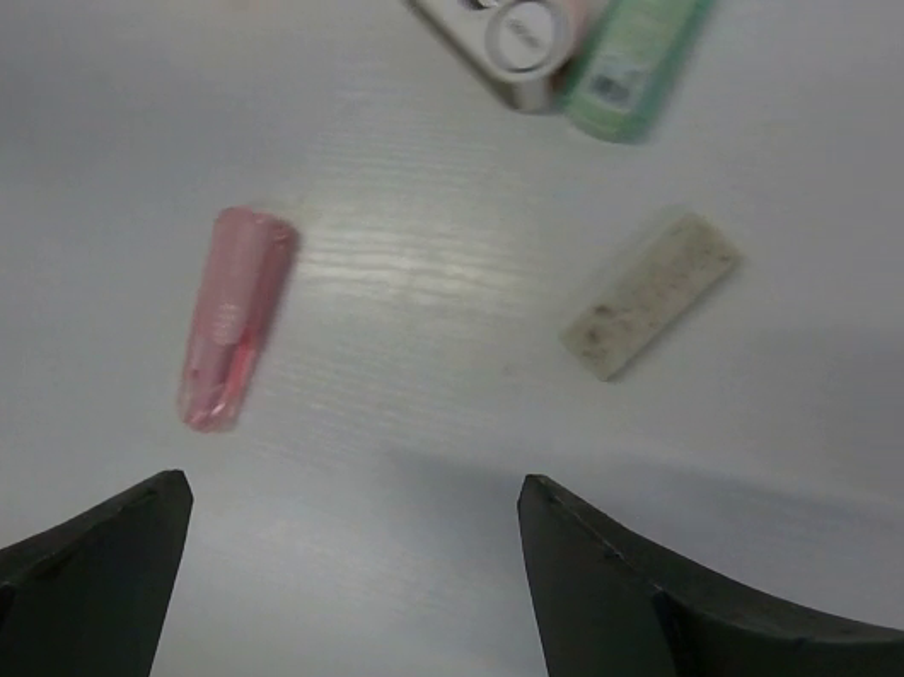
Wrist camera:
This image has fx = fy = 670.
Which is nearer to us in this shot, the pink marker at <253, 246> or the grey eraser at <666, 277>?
grey eraser
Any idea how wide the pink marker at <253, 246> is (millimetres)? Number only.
27
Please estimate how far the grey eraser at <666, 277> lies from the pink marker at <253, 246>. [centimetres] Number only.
13.7
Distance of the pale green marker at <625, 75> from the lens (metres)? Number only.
0.194
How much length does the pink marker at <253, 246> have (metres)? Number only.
0.084
